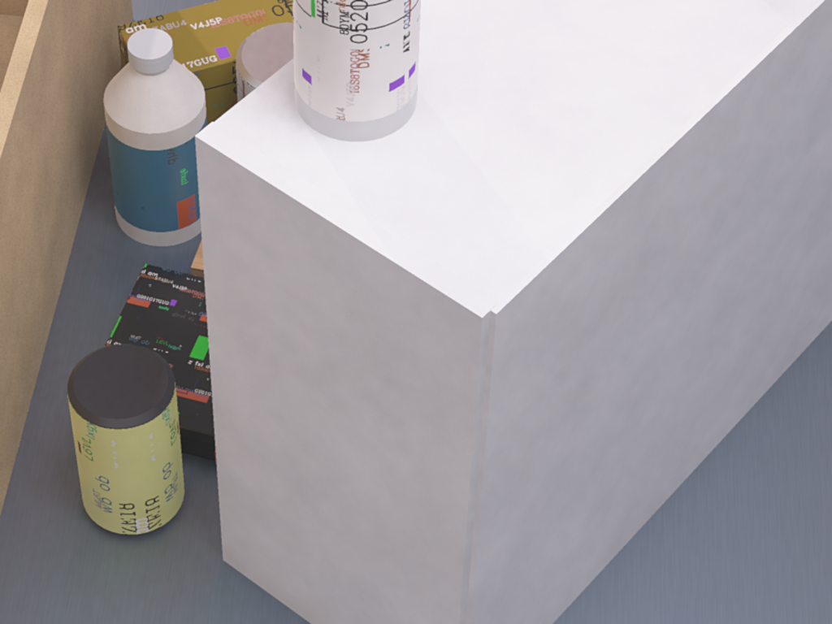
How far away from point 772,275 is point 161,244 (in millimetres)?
452

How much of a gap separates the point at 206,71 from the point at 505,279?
588 millimetres

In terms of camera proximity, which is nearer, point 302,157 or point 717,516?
point 302,157

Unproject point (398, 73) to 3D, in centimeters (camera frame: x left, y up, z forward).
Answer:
(0.9, 12.0, 117.8)

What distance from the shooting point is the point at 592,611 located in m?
1.484

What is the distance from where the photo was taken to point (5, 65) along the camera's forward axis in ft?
5.841

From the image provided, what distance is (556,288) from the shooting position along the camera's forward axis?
1180 mm

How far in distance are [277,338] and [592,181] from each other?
0.203 m

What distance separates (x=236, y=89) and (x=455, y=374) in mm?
581

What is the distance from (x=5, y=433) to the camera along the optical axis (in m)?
1.510

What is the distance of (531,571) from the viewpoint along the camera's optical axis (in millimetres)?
1388

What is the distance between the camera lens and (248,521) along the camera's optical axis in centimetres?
144.2

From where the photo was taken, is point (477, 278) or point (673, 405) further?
point (673, 405)

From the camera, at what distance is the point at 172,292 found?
5.269 feet

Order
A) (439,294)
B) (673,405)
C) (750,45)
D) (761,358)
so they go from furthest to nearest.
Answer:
(761,358), (673,405), (750,45), (439,294)

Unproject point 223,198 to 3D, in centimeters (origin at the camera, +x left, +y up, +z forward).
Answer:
(10.0, 5.9, 122.3)

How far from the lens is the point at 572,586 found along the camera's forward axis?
147.0 centimetres

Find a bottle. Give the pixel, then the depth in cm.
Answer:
(154, 142), 159.0 cm
